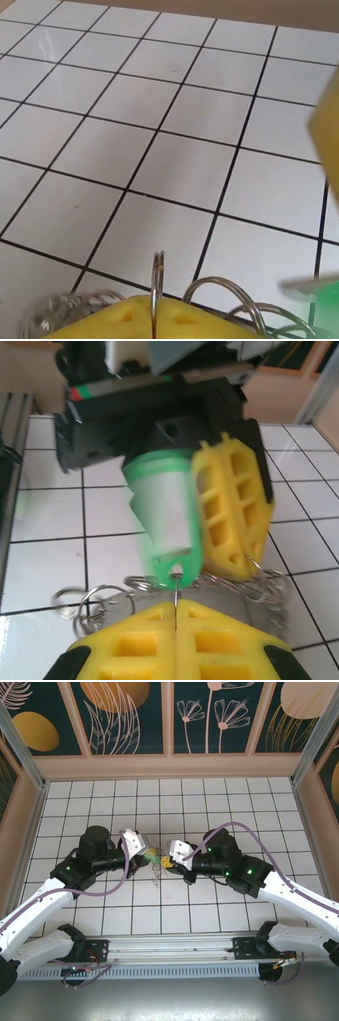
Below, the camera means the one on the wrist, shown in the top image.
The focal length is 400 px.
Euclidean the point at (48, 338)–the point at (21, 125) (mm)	476
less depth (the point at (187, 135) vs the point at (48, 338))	point at (48, 338)
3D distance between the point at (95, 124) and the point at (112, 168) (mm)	82
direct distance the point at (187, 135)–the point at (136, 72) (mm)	154
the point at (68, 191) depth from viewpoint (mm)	428
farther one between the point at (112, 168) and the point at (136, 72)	point at (136, 72)
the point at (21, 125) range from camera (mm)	505
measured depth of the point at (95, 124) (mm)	502
